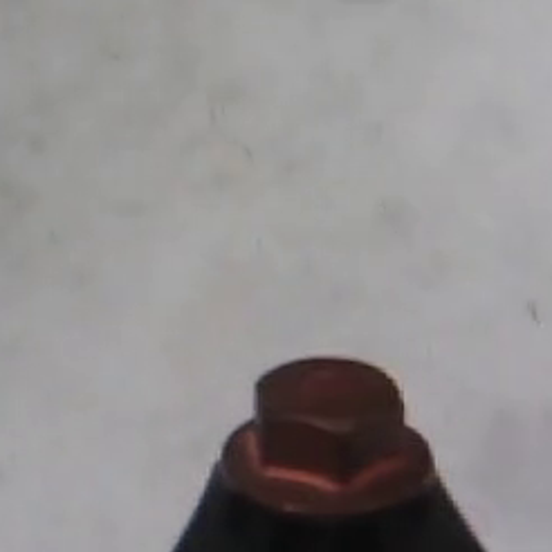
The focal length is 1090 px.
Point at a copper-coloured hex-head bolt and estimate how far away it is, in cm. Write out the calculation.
Pixel: (326, 449)
Endpoints: (225, 450), (410, 427)
Size in the image = √((410 - 225)² + (450 - 427)²) = 186 px
Real size ≈ 1.7 cm
Distance from the camera = focal length × real size / size in the image = 1090 × 1.7 / 186 = 10.0 cm
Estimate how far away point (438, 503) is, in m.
0.101
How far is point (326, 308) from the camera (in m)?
0.253
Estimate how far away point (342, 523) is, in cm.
9.4
